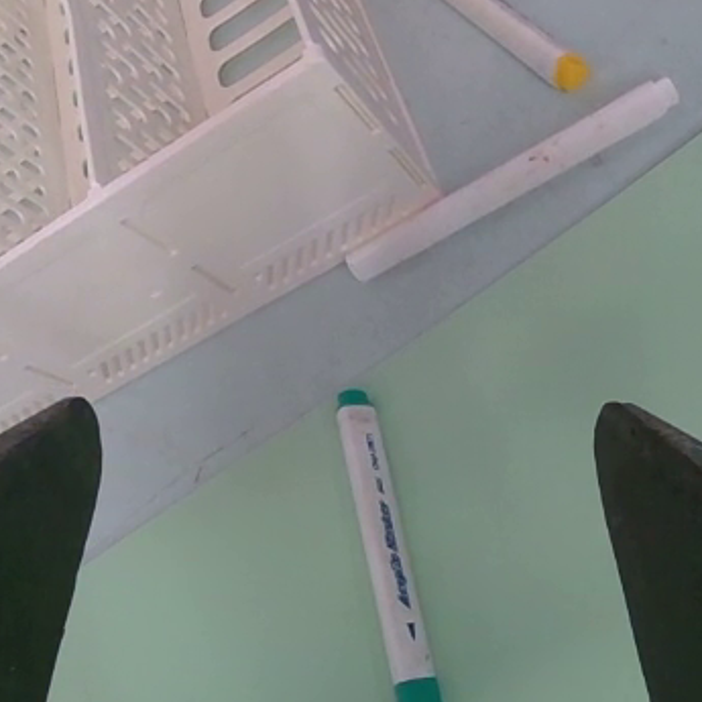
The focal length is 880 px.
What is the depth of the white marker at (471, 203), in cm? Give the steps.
Physical span ≈ 12.1 cm
Edges: (353, 270), (675, 88)
Span in the image = √((675 − 353)² + (270 − 88)²) = 370 px
Distance from the camera = focal length × physical span / span in the image = 880 × 12.1 / 370 = 28.8 cm
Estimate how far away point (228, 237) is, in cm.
29.5
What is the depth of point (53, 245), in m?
0.274
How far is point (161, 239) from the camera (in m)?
0.285
